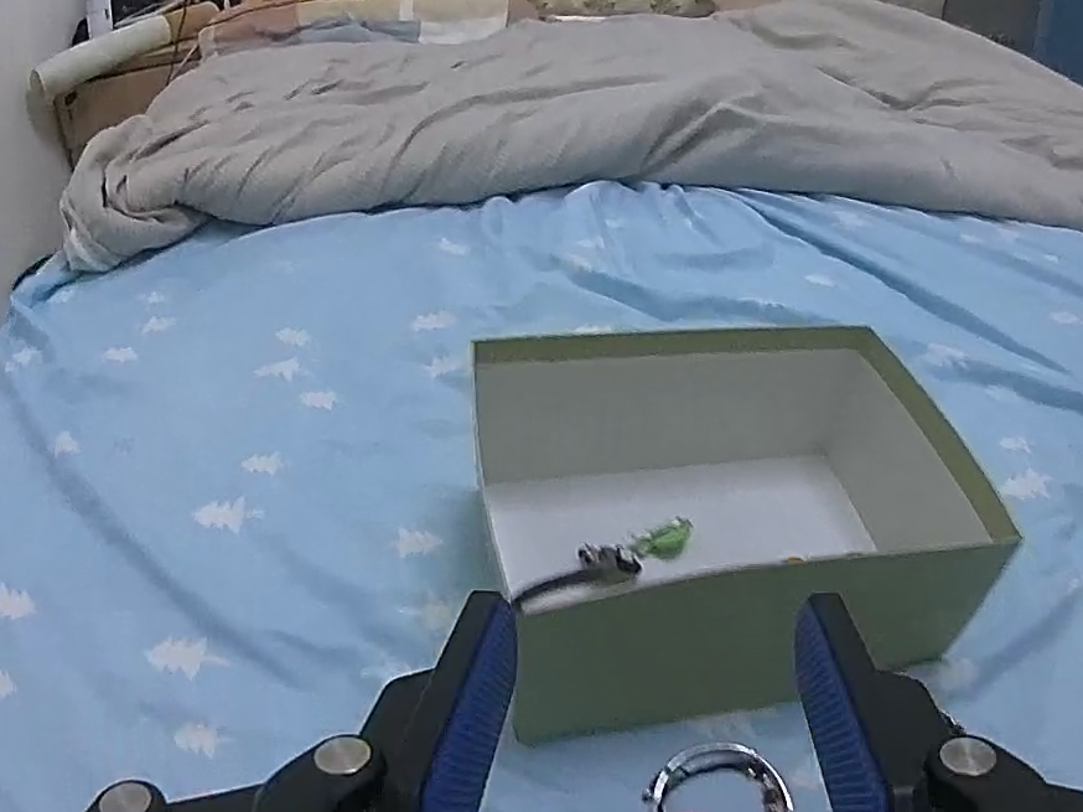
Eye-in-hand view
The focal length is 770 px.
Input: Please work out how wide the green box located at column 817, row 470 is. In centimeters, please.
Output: It's about 27.6 centimeters across.
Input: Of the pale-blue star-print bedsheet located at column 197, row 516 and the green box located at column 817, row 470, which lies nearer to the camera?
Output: The pale-blue star-print bedsheet is in front.
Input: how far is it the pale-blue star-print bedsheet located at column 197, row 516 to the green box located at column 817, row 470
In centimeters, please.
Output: Close to 40.7 centimeters.
